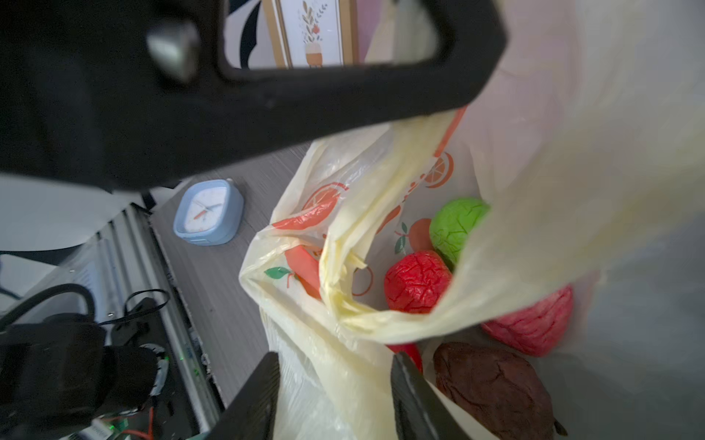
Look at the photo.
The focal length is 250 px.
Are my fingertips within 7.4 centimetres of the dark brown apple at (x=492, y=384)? No.
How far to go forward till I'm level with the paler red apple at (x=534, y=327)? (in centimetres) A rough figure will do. 7 centimetres.
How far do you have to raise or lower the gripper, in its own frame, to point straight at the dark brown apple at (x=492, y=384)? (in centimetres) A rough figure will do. Down 7 centimetres.
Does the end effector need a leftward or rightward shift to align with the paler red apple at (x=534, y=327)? Right.
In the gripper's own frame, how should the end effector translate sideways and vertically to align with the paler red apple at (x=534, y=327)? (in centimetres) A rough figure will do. Right 14 centimetres; down 6 centimetres.
